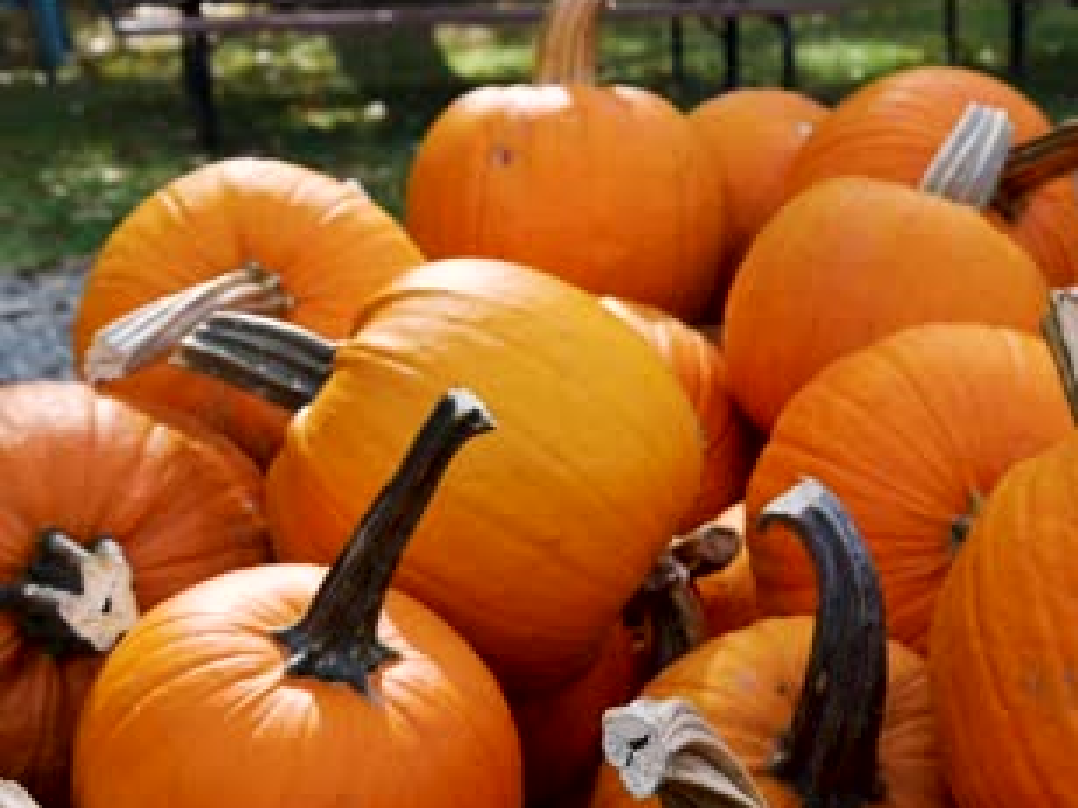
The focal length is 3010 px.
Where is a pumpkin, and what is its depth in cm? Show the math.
Position in the image: (509, 494)
Edges: (218, 316), (659, 550)
Apparent span = √((659 - 218)² + (550 - 316)²) = 499 px
Real span ≈ 25.1 cm
Depth = focal length × real span / apparent span = 3010 × 25.1 / 499 = 151.4 cm
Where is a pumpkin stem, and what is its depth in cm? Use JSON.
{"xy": [834, 662], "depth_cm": 135.4}
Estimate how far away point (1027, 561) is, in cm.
132.8
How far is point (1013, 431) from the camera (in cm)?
159.2
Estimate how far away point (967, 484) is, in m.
1.59
